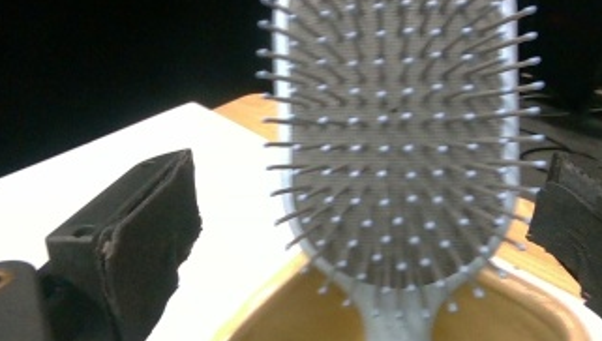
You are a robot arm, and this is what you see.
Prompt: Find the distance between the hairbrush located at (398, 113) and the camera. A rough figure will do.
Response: 11 cm

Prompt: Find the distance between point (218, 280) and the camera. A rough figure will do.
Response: 27 cm

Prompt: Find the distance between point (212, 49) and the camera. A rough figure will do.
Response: 120 cm

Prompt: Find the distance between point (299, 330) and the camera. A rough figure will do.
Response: 14 cm

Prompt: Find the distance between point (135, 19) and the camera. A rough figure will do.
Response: 98 cm

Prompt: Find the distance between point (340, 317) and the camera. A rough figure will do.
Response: 16 cm

